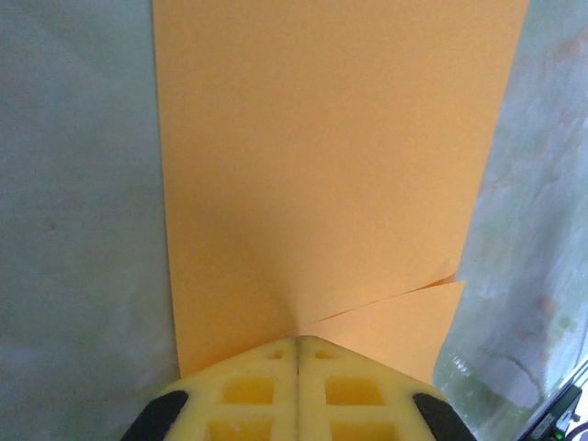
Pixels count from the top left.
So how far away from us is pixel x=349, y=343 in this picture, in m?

0.111 m

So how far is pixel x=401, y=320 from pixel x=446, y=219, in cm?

3.8 cm

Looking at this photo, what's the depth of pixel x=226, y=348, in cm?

8.1 cm

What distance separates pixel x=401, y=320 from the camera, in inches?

4.9 in

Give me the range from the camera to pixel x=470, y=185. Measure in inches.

4.9 in

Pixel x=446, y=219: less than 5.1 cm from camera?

No

